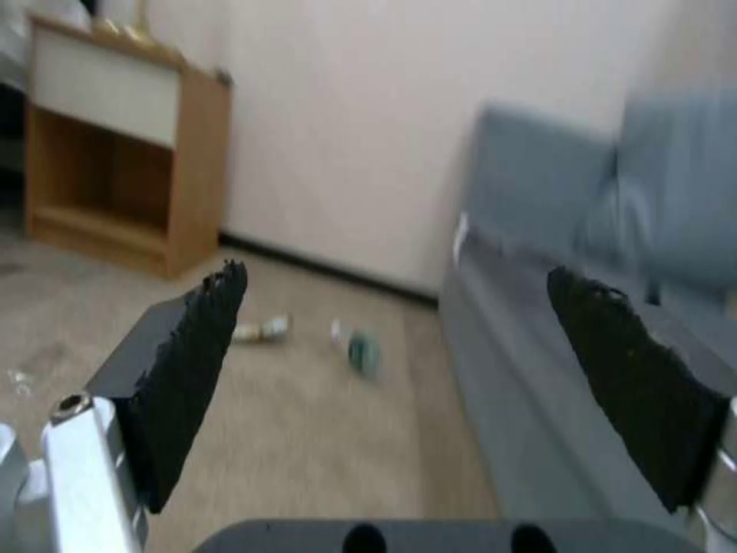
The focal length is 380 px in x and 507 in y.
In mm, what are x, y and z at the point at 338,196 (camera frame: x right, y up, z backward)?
(-115, 231, -1401)

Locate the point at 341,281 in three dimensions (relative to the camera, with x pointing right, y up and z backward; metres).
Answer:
(-0.107, -0.008, -1.456)

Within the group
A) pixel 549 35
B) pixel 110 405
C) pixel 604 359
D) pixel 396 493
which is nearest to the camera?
pixel 110 405

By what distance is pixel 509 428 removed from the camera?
57.6cm

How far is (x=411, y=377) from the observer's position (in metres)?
0.970

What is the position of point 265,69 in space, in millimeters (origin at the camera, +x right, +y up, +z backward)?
(-372, 564, -1337)

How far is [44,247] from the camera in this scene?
1004mm

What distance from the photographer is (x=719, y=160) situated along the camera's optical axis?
873 millimetres

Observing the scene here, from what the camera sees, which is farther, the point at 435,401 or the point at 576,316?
the point at 435,401

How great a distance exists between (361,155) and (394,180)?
13.9 cm

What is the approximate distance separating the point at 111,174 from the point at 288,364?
928 millimetres

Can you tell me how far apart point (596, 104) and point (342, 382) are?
1179mm

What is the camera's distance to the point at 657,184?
99.6cm

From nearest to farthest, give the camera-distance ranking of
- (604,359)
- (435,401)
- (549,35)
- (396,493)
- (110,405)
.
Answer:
(110,405) → (604,359) → (396,493) → (435,401) → (549,35)

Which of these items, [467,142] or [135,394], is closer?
[135,394]

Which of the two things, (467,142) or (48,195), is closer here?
(48,195)

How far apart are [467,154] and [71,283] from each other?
1.230 m

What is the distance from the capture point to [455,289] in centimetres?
113.5

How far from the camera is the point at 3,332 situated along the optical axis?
682 mm

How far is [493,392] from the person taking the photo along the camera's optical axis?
2.198ft

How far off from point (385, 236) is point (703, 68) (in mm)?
1191

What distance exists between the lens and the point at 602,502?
0.348 meters

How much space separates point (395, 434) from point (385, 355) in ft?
0.954
